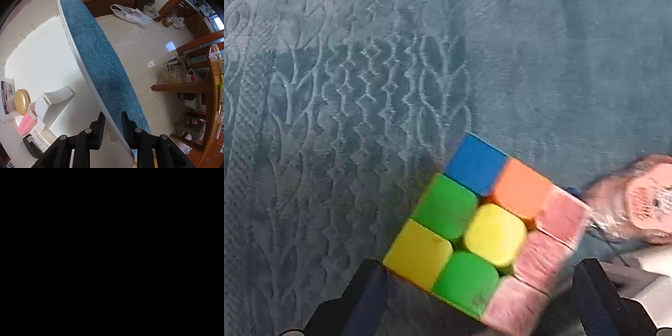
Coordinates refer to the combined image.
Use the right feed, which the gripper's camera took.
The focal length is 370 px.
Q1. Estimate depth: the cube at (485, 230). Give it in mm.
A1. Approximately 118 millimetres

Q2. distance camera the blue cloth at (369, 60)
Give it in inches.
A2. Approximately 6.9 inches

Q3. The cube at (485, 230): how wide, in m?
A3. Approximately 0.019 metres

